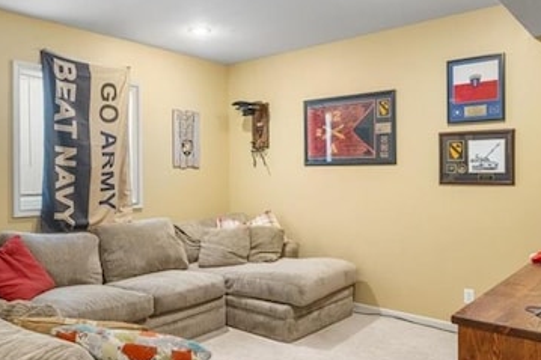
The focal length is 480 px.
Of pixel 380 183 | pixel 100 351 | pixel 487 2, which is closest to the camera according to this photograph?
pixel 100 351

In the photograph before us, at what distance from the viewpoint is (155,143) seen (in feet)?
15.1

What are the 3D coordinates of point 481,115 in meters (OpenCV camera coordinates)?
(1.59, -0.49, 3.77)

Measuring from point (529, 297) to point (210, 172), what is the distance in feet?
12.0

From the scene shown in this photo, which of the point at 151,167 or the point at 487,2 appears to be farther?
the point at 151,167

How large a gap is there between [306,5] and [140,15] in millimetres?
1281

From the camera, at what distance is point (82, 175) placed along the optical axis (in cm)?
387

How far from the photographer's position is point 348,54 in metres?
4.48

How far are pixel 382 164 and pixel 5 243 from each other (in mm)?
3060

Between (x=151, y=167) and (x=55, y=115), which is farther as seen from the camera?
(x=151, y=167)

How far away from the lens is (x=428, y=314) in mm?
4050

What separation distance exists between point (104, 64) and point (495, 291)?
3513mm

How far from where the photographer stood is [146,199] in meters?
4.53

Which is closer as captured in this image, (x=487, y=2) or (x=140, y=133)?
(x=487, y=2)

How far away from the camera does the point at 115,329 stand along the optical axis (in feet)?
4.54

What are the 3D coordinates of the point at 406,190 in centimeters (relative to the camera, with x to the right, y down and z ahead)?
(113, 9, 415)

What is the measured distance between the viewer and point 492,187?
3.74 metres

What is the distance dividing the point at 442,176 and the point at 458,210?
0.94ft

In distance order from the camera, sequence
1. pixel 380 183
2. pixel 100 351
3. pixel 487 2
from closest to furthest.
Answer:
pixel 100 351, pixel 487 2, pixel 380 183

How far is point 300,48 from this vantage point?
4.78 meters

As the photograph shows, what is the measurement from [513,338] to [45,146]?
11.1 feet

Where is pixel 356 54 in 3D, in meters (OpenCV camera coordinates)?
(0.77, -1.14, 4.43)

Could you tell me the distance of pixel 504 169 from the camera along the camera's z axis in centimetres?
367
